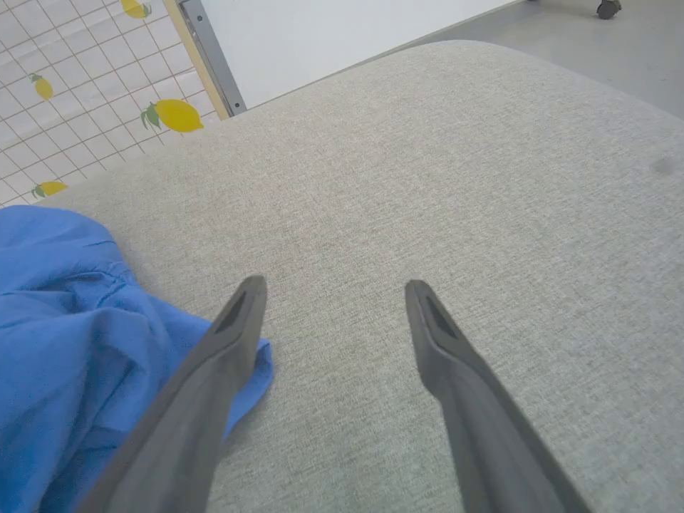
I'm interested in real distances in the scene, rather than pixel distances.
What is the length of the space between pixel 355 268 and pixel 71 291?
14.7cm

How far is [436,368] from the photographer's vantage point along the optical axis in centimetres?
8.4

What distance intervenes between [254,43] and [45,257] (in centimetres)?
91.8

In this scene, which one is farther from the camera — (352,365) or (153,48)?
(153,48)

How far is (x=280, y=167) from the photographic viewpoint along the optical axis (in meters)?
0.267

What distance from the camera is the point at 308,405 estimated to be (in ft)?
0.496

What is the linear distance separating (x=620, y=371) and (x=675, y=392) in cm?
1.8

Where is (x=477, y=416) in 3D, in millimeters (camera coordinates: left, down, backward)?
(-26, 31, -69)

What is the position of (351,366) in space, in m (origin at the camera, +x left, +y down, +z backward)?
(-0.004, 0.050, -0.160)

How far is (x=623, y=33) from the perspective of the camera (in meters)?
1.051

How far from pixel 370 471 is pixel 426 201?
0.147m

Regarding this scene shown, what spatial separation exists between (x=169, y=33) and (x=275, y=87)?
364 mm

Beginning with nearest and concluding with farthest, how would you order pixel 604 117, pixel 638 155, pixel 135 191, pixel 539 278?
pixel 539 278 → pixel 638 155 → pixel 604 117 → pixel 135 191

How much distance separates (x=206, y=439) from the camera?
6.5 cm

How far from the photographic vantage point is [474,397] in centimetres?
7.2

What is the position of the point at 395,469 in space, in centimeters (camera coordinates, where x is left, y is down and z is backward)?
(-2.0, 8.1, -13.3)

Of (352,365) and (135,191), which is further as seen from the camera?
(135,191)

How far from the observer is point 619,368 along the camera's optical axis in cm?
14.2

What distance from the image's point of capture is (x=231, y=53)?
893 mm

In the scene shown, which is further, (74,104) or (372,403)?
(74,104)

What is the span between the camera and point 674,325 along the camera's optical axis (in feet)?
0.488

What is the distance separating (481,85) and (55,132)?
83.1 cm

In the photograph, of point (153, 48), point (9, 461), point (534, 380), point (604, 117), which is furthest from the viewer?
point (153, 48)
